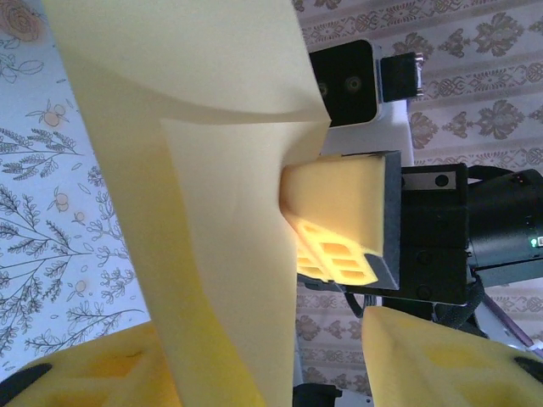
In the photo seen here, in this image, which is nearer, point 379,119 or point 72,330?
point 379,119

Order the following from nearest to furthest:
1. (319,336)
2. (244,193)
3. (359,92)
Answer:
(244,193) → (359,92) → (319,336)

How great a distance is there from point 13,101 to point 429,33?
2.009 ft

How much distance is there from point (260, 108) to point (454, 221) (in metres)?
0.105

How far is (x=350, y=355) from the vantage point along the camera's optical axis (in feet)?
2.406

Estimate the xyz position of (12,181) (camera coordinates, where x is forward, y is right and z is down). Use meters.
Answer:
(0.216, -0.173, -0.015)

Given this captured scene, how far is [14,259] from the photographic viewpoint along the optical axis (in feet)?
0.702

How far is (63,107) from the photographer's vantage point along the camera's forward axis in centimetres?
25.5

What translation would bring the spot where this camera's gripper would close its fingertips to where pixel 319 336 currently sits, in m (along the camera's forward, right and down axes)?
(0.664, 0.102, 0.269)

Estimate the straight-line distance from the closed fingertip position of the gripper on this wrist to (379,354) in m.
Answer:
0.028

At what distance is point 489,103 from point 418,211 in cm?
53.3

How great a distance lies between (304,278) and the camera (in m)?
0.147

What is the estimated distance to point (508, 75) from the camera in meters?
0.543

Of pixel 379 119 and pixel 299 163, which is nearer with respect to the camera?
pixel 299 163

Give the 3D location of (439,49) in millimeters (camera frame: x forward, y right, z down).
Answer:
(570, 288, -269)

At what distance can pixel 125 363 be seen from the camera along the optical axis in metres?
0.070

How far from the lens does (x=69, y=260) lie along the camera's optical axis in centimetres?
25.0

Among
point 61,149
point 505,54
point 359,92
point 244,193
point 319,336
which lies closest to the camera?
point 244,193

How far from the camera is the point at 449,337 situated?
0.071 meters

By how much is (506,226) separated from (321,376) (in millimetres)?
688

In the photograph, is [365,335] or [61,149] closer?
[365,335]

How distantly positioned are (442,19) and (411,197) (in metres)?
0.556

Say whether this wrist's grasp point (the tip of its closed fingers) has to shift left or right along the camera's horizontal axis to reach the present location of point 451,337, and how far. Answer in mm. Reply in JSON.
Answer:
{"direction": "right", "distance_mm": 37}

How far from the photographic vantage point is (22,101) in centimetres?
22.6

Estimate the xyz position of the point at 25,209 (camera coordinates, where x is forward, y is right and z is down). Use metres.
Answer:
(0.223, -0.170, 0.004)

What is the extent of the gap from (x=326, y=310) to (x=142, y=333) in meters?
0.713

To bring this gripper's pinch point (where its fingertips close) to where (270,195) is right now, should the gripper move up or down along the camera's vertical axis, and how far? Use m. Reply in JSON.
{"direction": "up", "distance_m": 0.037}
